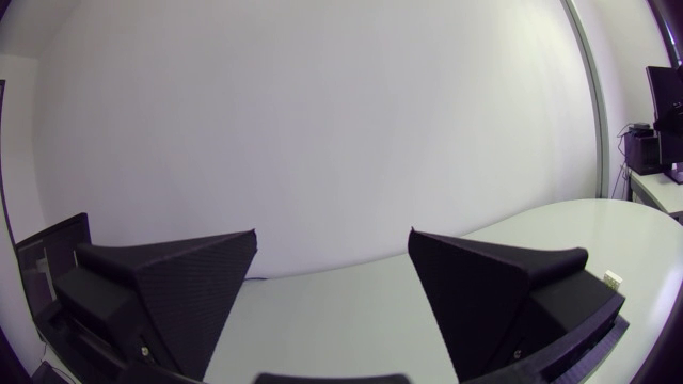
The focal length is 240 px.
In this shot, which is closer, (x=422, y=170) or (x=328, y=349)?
(x=328, y=349)

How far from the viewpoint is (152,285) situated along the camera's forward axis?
0.146 ft

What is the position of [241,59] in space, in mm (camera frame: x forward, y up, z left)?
(693, 373, 288)

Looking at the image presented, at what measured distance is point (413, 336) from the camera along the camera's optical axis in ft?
1.32

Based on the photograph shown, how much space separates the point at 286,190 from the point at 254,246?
2.152ft

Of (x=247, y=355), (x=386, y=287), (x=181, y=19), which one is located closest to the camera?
(x=247, y=355)

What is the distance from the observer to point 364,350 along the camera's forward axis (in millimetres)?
400

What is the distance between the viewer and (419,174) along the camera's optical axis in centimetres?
74.5

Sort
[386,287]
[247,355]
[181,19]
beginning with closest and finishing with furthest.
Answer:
[247,355] → [386,287] → [181,19]

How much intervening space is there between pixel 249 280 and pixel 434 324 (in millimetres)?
664

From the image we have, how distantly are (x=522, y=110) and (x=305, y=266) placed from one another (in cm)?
101.4

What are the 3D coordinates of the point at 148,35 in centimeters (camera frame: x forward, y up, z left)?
(66.2, 56.5, 74.3)

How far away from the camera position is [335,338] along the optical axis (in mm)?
456

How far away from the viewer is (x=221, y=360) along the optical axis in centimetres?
40.5

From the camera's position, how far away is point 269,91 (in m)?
0.71

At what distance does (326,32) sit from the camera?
68.1cm

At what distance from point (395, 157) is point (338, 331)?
0.53 m

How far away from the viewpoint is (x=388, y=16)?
0.67 metres

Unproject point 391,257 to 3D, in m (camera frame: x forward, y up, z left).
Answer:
(0.773, -0.286, -0.208)

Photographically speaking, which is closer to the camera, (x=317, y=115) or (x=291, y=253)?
(x=317, y=115)

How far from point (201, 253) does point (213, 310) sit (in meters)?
0.03

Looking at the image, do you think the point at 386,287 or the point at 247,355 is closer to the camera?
the point at 247,355

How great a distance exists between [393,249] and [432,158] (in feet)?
1.09
